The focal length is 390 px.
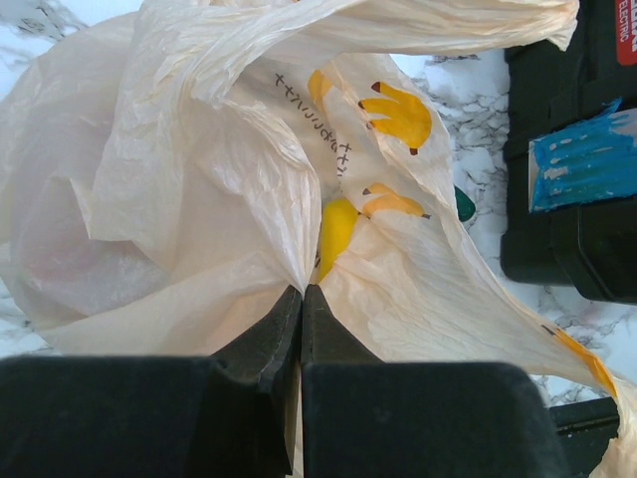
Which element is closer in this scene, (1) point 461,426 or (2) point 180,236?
(1) point 461,426

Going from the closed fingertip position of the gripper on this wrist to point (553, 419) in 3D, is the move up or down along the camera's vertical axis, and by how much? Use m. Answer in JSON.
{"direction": "down", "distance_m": 0.167}

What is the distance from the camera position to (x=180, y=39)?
157 millimetres

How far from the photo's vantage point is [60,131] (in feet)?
0.71

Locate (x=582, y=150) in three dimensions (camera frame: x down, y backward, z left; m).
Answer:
(-0.072, -0.298, -0.202)

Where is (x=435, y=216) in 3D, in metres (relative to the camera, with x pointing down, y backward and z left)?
(-0.017, -0.251, -0.074)

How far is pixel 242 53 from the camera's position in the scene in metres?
0.14

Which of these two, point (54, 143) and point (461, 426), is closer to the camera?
point (461, 426)

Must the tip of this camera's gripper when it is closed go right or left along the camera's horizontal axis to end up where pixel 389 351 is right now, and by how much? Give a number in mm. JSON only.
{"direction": "right", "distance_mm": 48}

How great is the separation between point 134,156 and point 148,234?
0.04 metres

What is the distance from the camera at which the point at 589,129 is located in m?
0.30

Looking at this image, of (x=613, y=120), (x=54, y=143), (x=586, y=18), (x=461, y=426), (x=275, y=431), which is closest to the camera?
(x=461, y=426)

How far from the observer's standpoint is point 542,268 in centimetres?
35.0

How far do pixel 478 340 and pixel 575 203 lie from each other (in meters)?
0.16

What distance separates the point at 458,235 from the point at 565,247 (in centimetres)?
12.6

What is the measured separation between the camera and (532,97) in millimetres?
389

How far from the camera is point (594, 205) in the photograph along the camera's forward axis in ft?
0.94

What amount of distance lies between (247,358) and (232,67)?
109 millimetres

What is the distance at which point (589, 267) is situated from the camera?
293 mm

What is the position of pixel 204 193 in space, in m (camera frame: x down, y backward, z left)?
(-0.021, -0.166, 0.050)

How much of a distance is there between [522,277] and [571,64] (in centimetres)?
19.5

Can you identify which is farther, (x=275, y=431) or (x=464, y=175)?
(x=464, y=175)

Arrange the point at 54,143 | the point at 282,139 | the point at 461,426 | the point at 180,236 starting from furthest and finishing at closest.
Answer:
the point at 54,143
the point at 180,236
the point at 282,139
the point at 461,426

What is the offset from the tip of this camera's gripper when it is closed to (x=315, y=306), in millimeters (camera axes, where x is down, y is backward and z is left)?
(0, 31, -5)

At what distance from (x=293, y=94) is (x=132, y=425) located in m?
0.30

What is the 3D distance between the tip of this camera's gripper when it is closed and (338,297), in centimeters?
10.5

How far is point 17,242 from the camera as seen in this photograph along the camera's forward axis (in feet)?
0.73
